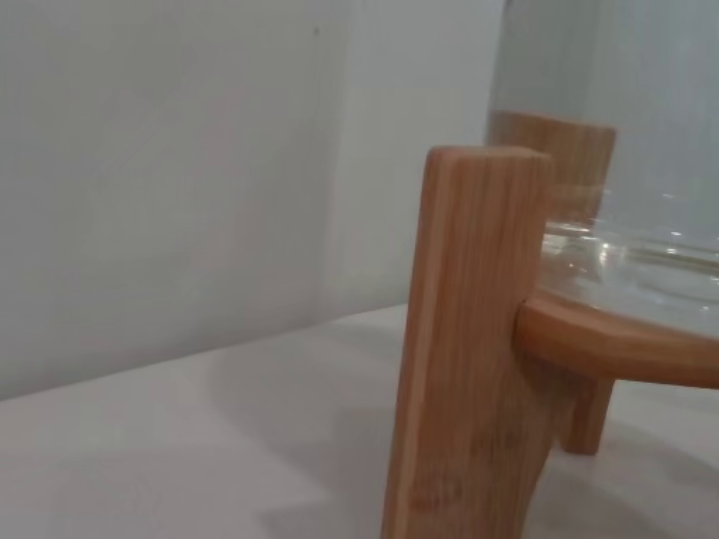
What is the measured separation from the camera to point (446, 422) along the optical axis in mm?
256

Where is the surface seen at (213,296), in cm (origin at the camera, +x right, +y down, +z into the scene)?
(-8.1, 1.5, 47.0)

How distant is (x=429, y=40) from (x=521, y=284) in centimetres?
31.7

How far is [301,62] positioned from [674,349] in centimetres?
28.1

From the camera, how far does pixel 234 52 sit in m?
0.428

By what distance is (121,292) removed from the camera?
16.74 inches

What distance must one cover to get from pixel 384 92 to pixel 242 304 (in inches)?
6.16

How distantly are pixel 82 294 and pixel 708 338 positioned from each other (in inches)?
11.06

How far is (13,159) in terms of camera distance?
0.362 m

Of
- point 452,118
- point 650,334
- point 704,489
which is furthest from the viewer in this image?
point 452,118

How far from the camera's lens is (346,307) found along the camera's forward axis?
22.09 inches

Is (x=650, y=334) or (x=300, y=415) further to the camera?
(x=300, y=415)

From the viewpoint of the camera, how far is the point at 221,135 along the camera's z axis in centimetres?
43.9

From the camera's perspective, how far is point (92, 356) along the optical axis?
0.428 meters

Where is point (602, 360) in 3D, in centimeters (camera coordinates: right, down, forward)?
(7.0, 2.6, 24.9)

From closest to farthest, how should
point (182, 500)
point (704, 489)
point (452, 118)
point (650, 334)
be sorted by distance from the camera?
point (650, 334) → point (182, 500) → point (704, 489) → point (452, 118)

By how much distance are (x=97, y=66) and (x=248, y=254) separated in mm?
142

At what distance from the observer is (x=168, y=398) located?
41.3 centimetres

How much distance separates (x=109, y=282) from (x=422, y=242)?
0.754ft

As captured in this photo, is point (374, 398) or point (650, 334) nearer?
point (650, 334)

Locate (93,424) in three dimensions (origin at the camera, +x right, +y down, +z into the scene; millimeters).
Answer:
(-118, 69, 382)

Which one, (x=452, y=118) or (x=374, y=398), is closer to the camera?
(x=374, y=398)

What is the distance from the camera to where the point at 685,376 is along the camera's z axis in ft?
0.821
